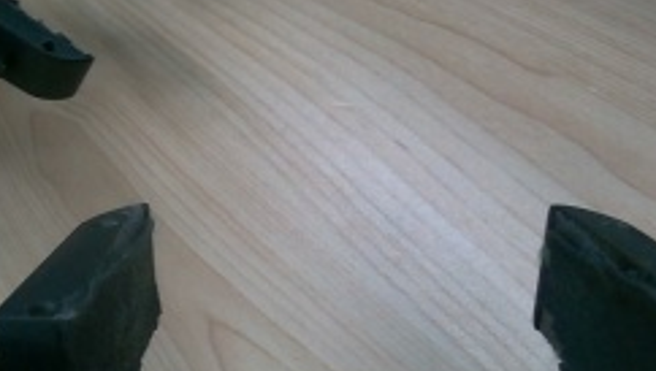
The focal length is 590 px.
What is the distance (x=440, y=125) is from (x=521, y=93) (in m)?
0.03

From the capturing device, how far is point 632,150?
0.562 ft

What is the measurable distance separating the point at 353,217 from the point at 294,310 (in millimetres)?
33

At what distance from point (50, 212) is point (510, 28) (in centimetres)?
17.3

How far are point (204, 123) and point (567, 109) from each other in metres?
0.12

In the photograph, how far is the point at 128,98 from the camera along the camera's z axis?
0.23 meters

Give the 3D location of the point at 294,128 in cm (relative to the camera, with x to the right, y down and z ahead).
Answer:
(-1.2, -1.9, 20.2)

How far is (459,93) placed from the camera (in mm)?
194

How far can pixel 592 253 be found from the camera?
3.36 inches

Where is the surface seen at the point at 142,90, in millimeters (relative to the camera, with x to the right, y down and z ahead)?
(-72, -37, 227)

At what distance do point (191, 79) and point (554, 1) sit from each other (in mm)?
132

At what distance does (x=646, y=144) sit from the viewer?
0.561 ft

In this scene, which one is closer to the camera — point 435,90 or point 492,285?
point 492,285

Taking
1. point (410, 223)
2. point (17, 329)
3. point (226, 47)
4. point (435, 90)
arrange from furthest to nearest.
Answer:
point (226, 47) → point (435, 90) → point (410, 223) → point (17, 329)

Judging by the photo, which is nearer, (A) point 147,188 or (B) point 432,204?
(B) point 432,204

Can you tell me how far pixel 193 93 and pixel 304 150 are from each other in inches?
2.13

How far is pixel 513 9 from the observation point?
206 millimetres

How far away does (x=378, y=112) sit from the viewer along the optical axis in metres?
0.20

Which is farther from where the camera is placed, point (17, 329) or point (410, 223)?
point (410, 223)

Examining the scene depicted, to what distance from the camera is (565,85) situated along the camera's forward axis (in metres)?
0.19

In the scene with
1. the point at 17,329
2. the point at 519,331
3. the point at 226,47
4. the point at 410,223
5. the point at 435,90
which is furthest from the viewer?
the point at 226,47

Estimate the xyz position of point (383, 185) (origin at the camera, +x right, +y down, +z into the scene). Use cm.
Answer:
(1.7, 0.0, 18.3)

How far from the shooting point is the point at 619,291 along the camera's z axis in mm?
79
